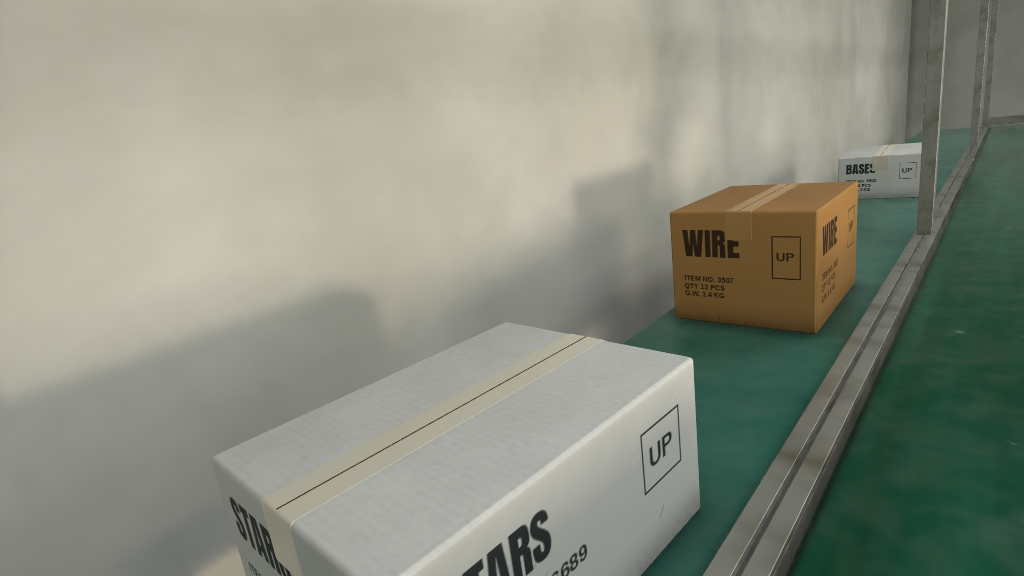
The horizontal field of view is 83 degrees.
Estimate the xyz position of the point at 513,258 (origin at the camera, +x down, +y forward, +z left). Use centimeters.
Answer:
(-5.2, 101.7, -0.3)

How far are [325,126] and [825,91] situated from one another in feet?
8.410

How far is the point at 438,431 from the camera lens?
0.447 metres

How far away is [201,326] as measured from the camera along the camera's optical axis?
2.053 feet

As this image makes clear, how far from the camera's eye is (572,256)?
1.156 m

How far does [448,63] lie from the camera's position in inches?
34.14

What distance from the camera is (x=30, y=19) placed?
499 millimetres

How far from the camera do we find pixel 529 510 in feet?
1.222

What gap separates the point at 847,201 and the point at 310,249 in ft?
2.968

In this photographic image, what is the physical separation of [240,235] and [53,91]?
0.206m

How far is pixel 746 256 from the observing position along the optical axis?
957 mm

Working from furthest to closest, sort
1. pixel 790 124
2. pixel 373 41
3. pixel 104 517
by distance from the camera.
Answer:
1. pixel 790 124
2. pixel 373 41
3. pixel 104 517

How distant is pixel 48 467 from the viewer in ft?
1.747

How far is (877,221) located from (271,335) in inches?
63.41

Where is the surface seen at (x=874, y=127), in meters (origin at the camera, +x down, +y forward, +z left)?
(-0.986, 3.544, -2.227)

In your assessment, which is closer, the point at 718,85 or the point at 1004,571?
the point at 1004,571

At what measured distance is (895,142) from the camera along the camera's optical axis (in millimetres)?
4223

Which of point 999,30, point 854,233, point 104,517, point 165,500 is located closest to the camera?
point 104,517

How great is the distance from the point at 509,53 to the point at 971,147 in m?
2.818

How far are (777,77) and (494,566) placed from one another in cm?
215.3

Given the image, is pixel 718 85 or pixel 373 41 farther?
pixel 718 85

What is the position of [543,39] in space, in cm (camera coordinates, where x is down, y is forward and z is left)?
(-44.6, 103.4, -5.6)
